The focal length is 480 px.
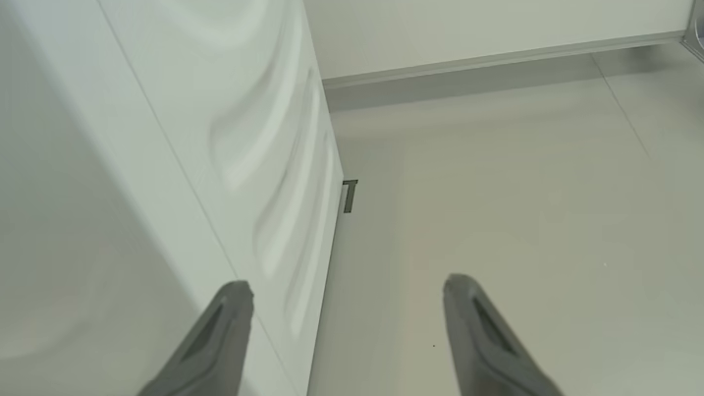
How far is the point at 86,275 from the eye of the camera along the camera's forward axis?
27.5cm

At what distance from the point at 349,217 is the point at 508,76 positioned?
396 millimetres

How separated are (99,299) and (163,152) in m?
0.104

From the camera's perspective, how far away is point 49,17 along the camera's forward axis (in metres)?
0.194

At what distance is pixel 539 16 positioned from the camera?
0.717 m

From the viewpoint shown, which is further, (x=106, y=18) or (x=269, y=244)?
(x=269, y=244)

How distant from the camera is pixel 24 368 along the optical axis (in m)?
0.363

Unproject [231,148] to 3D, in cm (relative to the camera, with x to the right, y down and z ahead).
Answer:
(-8.6, -3.4, 34.9)

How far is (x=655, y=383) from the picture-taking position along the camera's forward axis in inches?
16.80

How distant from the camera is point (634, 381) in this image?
1.413ft

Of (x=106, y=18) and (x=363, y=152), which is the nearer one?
(x=106, y=18)

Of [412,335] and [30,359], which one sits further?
[412,335]

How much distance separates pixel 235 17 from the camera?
0.369 m

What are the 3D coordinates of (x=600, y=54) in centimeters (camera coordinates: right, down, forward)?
(41.8, -24.0, 83.2)

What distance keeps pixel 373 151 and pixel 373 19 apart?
0.617ft

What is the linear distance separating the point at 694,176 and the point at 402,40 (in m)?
0.425

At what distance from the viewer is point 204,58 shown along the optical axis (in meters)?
0.316
